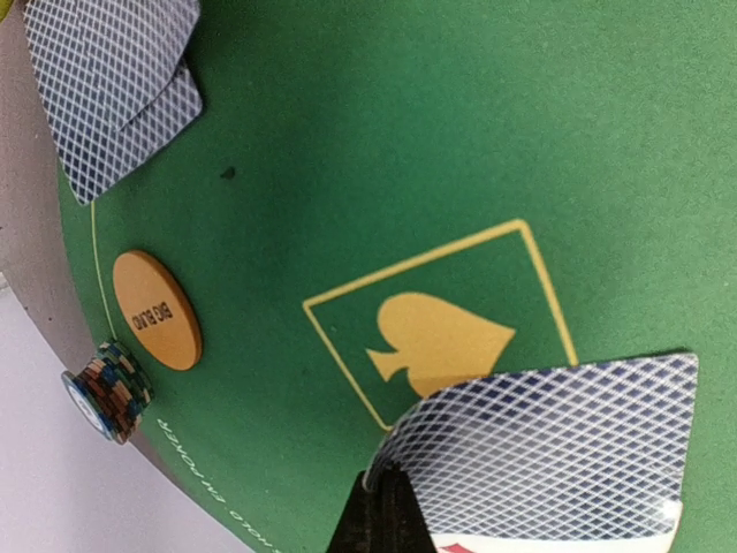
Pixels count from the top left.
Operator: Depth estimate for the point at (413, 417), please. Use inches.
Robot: The depth of the point at (413, 417) is 4 in.
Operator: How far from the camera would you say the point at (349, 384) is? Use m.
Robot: The depth of the point at (349, 384) is 0.10 m.
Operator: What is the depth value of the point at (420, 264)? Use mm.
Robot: Seen from the camera, the point at (420, 264) lies at a depth of 75 mm.
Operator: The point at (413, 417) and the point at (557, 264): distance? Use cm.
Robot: From the point at (413, 417) to the point at (557, 264) it is 5 cm.
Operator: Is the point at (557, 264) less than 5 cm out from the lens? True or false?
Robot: False.
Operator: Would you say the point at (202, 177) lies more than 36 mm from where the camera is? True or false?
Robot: True.
